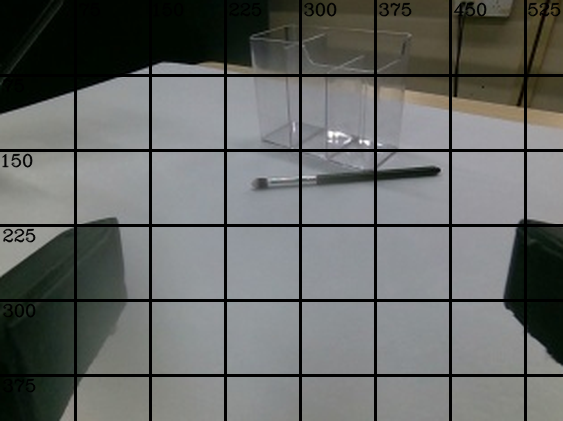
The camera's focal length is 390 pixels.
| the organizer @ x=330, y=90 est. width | 13.3 cm |
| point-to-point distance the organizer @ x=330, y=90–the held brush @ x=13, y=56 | 25.7 cm |
